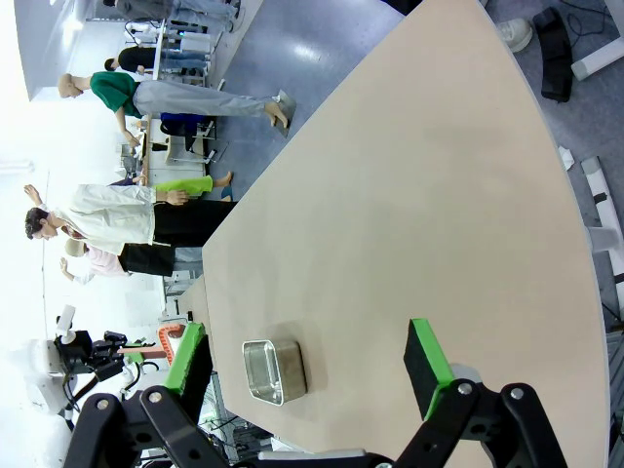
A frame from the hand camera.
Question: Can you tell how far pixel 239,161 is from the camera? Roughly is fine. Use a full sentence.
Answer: Pixel 239,161 lies at roughly 354 centimeters from the camera.

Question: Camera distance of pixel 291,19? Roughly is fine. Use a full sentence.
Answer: Looking through the camera, pixel 291,19 is about 241 centimeters away.

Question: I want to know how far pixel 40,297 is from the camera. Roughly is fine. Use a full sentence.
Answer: From where the picture was taken, pixel 40,297 is about 413 centimeters away.

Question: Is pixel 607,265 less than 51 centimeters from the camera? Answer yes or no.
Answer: No.

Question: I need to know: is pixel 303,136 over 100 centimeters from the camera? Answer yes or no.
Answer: No.

